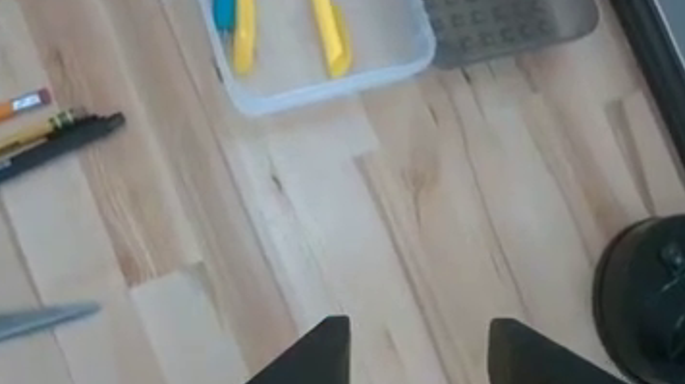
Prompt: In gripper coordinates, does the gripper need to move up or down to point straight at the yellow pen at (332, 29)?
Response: up

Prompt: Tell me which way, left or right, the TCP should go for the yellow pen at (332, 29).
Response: left

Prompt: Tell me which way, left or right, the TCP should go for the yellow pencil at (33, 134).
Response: left

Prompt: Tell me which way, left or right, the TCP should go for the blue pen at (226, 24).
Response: left

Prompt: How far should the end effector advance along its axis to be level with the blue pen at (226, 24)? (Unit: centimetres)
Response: 30.8 cm

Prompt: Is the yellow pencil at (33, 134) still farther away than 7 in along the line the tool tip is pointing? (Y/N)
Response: Y

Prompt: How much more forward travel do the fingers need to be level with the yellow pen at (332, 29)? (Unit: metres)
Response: 0.324 m

